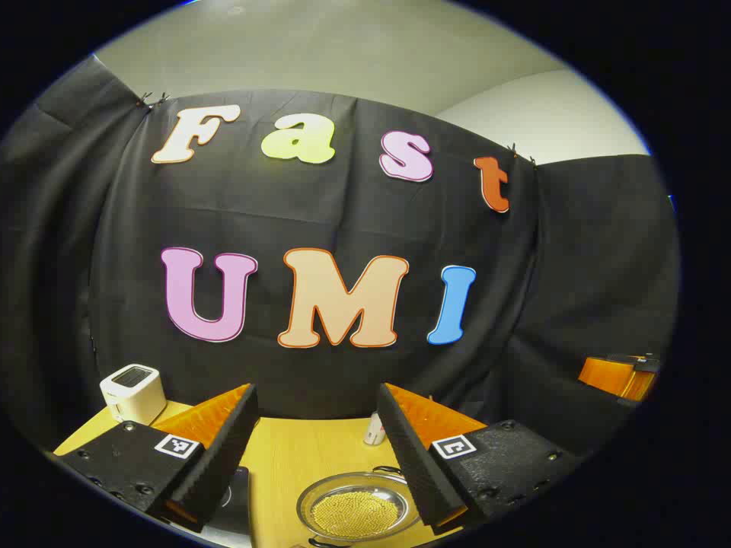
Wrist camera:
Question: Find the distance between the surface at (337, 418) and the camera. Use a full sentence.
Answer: The distance from the camera to the surface at (337, 418) is 68.7 centimeters.

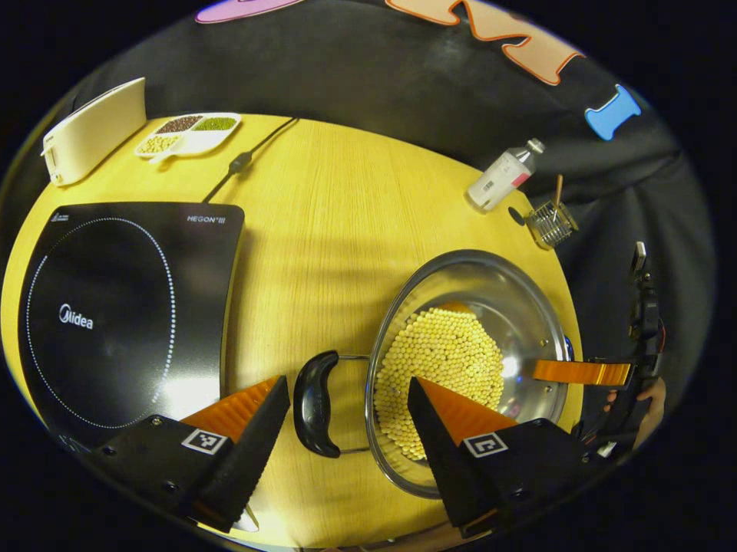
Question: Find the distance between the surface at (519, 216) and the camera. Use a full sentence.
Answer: The distance from the camera to the surface at (519, 216) is 46.6 centimeters.

